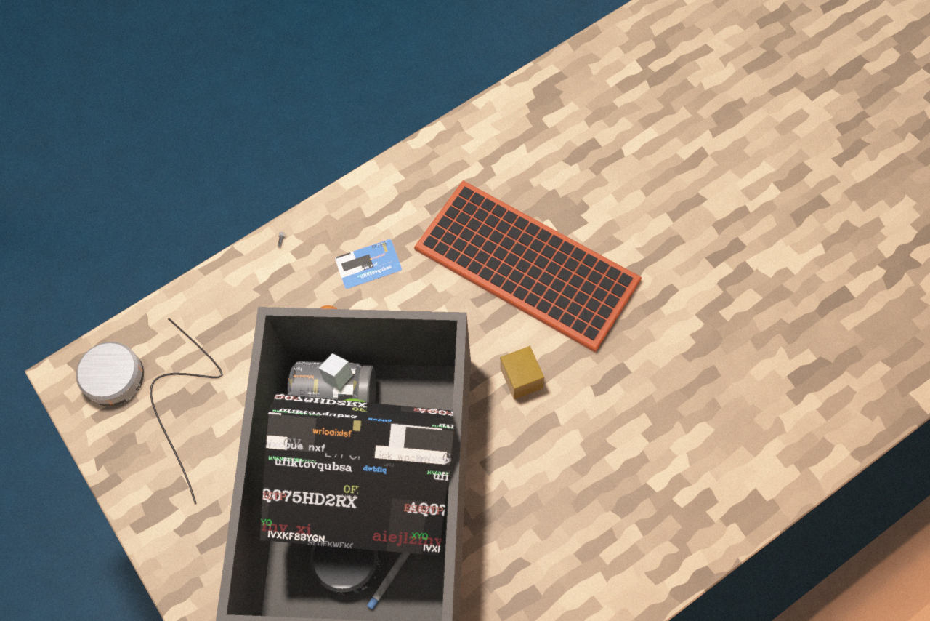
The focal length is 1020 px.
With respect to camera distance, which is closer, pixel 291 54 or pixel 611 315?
pixel 611 315

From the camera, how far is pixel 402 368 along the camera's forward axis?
140.8cm

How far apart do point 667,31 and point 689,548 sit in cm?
81.1

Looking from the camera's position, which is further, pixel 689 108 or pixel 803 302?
pixel 689 108

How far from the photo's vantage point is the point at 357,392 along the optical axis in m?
1.321

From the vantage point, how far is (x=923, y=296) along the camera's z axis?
4.674ft

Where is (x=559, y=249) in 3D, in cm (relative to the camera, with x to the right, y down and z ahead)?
(13.5, -8.8, 145.9)

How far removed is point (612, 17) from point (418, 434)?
831 millimetres

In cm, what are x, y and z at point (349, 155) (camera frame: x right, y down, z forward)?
(-28.5, -38.3, 252.7)

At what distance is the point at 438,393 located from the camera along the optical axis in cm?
139.1

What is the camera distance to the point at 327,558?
4.180 feet

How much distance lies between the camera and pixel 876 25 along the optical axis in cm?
160.8

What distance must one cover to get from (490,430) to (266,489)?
339 millimetres

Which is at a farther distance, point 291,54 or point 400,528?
point 291,54

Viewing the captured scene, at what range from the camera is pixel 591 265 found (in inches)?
56.83

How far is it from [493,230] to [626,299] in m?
0.216

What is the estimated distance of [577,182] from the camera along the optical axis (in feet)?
4.976

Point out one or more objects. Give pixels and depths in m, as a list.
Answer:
- cube (336, 371): 1.293 m
- pen (387, 580): 1.286 m
